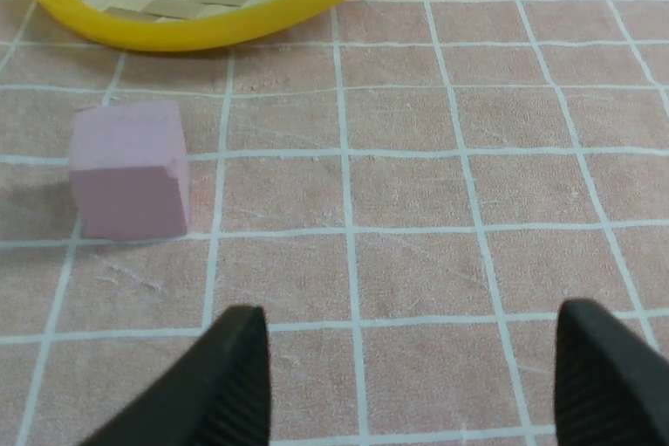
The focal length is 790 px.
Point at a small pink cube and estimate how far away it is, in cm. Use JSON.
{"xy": [127, 158], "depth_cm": 25.9}
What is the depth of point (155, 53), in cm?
36.0
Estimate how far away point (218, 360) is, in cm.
9.6
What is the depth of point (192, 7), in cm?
37.3
